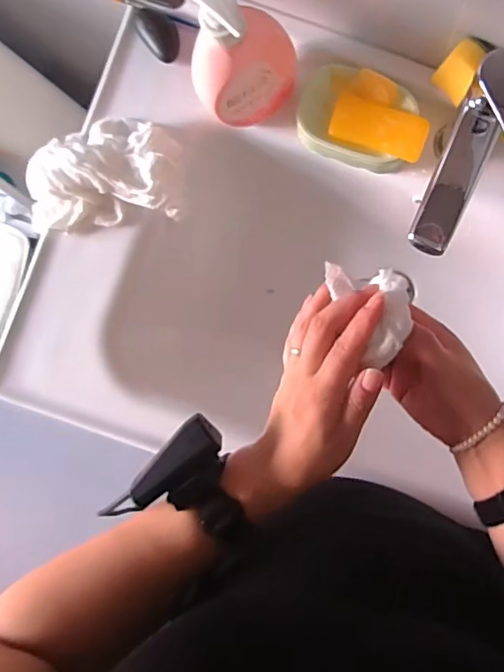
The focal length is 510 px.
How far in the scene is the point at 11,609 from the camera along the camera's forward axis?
0.376 meters

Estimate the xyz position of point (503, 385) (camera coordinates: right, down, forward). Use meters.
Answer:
(0.350, 0.069, 0.660)

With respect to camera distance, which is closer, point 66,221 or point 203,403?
point 66,221

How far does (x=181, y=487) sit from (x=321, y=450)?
10.6cm

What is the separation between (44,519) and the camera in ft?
6.129

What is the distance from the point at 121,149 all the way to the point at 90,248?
11.9 cm

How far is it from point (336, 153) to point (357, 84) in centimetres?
7.5

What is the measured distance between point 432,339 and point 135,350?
37.8 centimetres

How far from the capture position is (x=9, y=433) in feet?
5.844

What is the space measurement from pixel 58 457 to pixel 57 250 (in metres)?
1.358

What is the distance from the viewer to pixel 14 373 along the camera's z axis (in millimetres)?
637

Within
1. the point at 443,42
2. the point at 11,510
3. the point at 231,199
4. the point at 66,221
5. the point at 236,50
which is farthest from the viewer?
the point at 11,510

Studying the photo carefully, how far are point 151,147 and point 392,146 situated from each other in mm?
262

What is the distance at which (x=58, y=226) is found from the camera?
0.604 metres

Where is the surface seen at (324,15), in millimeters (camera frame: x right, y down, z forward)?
(81, -346, 532)

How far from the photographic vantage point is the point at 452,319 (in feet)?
2.256

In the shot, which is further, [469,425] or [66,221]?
[66,221]

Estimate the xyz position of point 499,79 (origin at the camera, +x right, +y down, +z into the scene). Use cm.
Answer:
(19.2, -20.0, 35.9)

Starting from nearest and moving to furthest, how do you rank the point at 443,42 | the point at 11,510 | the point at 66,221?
the point at 443,42
the point at 66,221
the point at 11,510

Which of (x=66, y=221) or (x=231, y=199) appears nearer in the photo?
(x=66, y=221)

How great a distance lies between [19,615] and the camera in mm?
370

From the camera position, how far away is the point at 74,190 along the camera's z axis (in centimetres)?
58.8

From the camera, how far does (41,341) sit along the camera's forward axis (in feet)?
2.102
